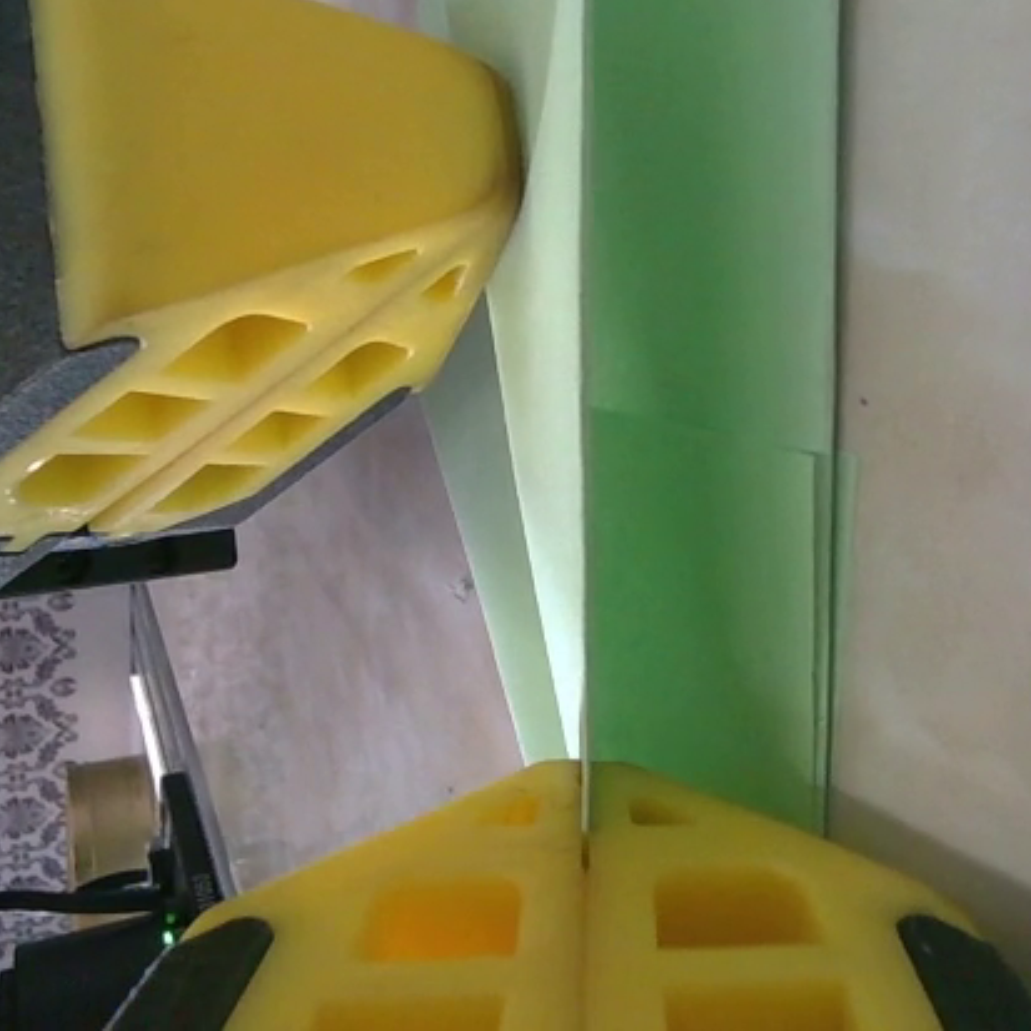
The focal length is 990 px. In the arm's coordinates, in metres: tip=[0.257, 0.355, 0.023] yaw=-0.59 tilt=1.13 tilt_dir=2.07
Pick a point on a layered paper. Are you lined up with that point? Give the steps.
Layered paper: pixel (712, 333)
Going straight down, the gripper lands at: (700, 787)
Offset right in the image ≈ 0.010 m
Offset up in the image ≈ 0.045 m
Image right, in the arm's axes = (cos(yaw), sin(yaw)) = (cos(-0.59), sin(-0.59)) = (0.831, -0.556)
Image up, in the arm's axes = (-sin(yaw), cos(yaw)) = (0.556, 0.831)
Move = offset right × image right + offset up × image up = 0.010 × (0.831, -0.556) + 0.045 × (0.556, 0.831) = (0.033, 0.032) m
New position = tip + move = (0.257, 0.355) + (0.033, 0.032) = (0.290, 0.387) m
Length of the move = √(0.033² + 0.032²) = 0.046 m
Lined up (within 0.02 m)? 0.046 ≥ 0.02, so no
